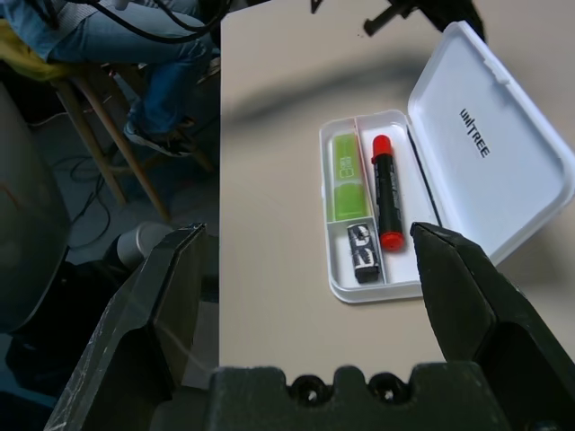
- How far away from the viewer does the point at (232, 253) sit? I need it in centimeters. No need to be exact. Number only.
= 30
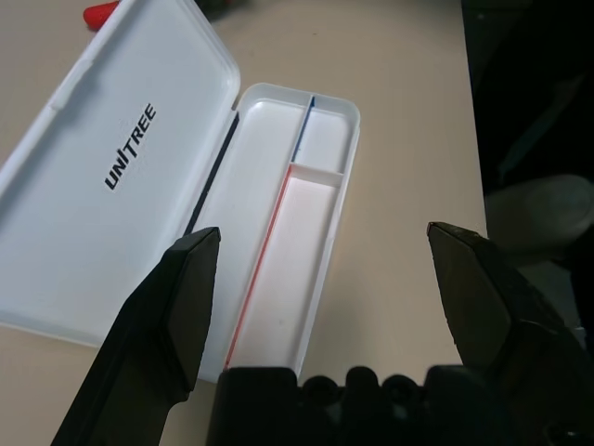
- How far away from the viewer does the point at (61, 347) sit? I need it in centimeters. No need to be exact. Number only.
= 20
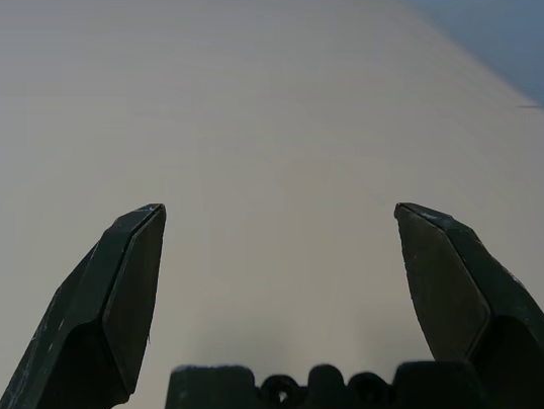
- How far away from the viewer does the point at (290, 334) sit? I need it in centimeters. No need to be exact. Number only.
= 19
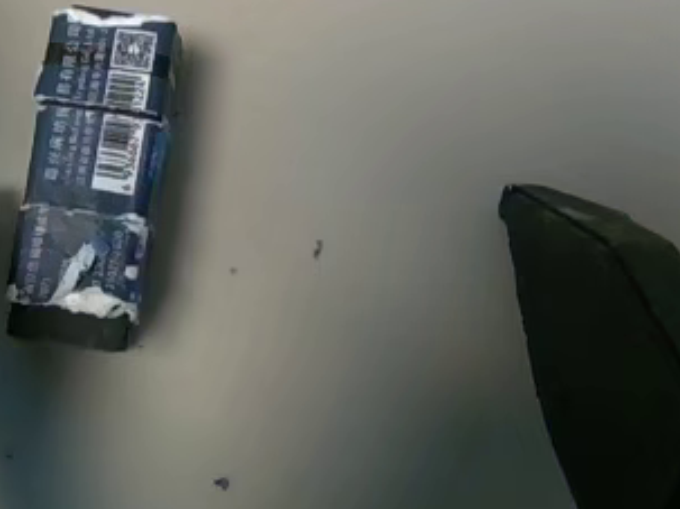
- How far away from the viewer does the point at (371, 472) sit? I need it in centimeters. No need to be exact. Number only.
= 12
